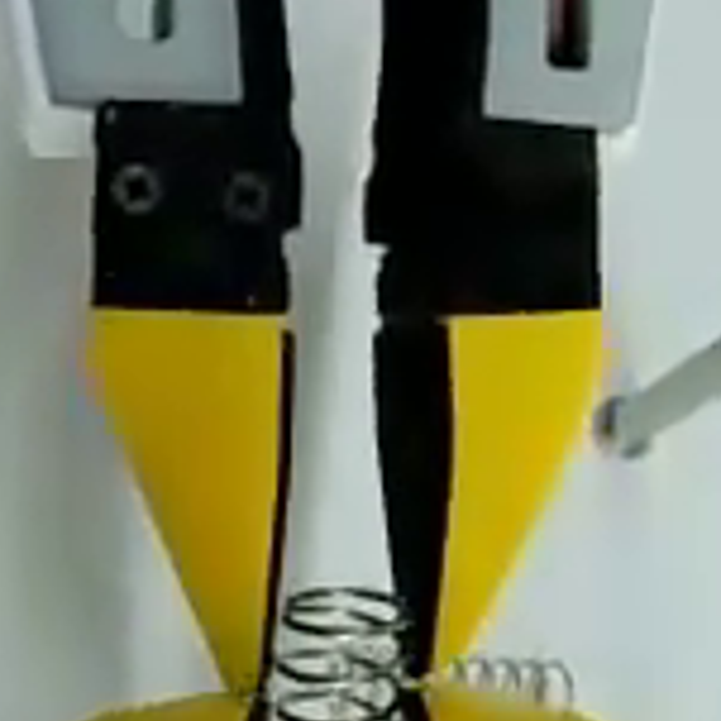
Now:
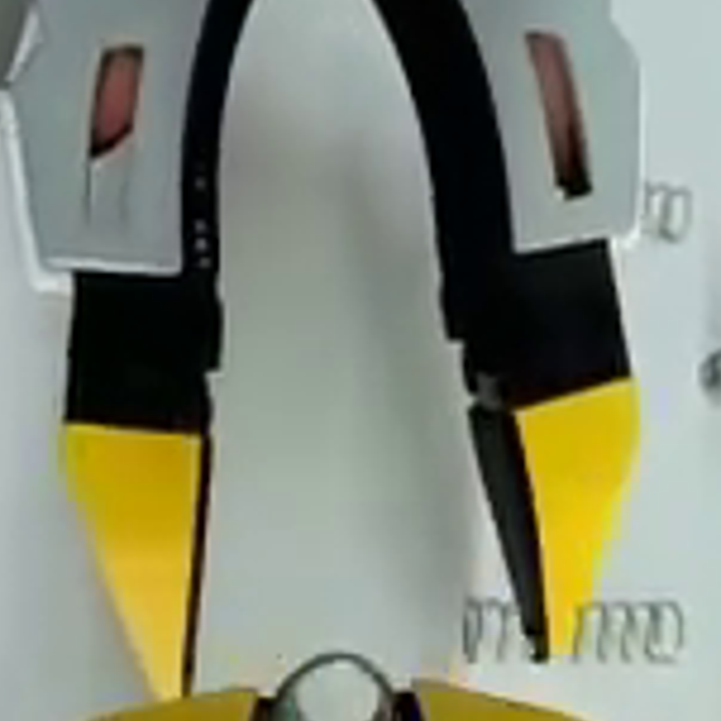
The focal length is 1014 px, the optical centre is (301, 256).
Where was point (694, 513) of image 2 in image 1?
[583, 568]
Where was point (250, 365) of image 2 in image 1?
hidden
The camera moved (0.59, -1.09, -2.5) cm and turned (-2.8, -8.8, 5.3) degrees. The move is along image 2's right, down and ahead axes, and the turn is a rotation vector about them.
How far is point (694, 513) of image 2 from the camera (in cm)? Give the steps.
Same point in image 1: (583, 568)
Lens distortion: too large to triangulate
Estimated depth ≈ 24.0 cm
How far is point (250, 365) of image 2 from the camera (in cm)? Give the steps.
Same point in image 1: hidden, so can't triangulate
Estimated depth ≈ 25.4 cm
